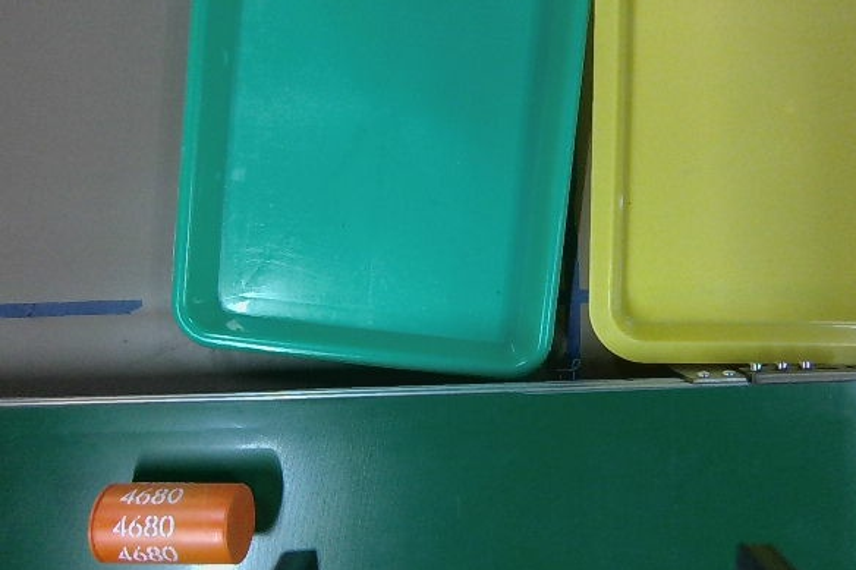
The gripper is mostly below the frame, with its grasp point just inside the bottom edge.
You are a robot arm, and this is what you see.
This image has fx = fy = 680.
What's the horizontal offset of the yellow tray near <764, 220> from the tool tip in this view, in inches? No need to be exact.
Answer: For the yellow tray near <764, 220>: 7 in to the right.
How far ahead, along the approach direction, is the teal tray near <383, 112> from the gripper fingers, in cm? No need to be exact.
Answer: I'd say 32 cm.
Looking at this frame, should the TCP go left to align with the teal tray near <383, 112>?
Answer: Yes.
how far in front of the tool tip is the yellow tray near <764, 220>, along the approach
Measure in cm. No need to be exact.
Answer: About 30 cm.
